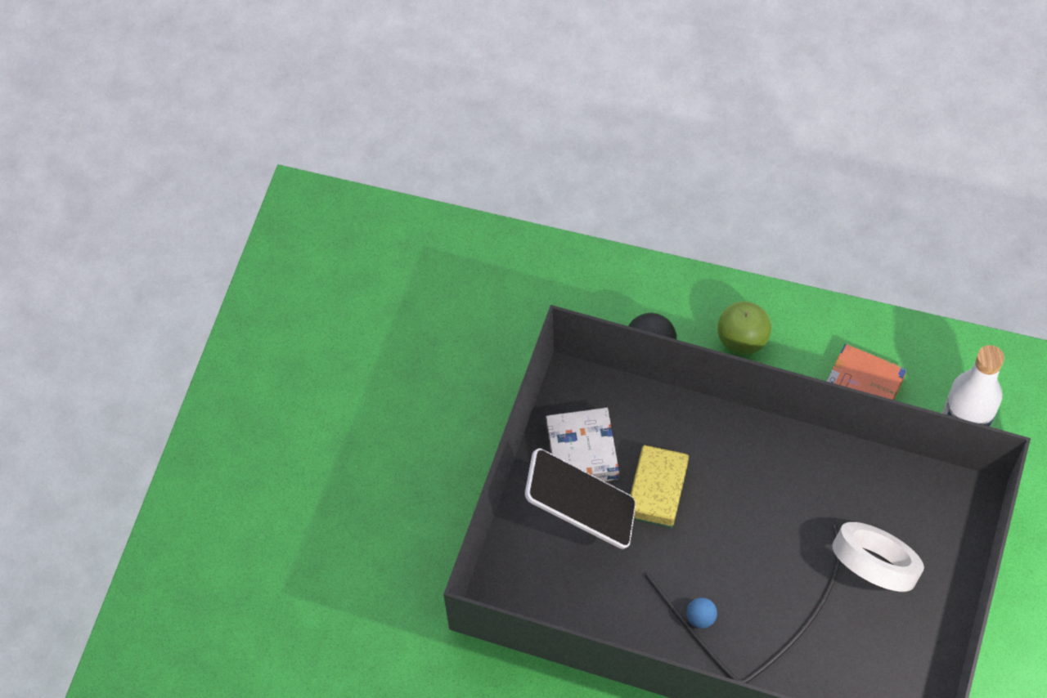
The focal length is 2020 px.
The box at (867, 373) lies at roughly 2.55 m from the camera.
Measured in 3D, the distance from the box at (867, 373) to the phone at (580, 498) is 0.42 m.
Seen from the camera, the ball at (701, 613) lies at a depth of 2.39 m.
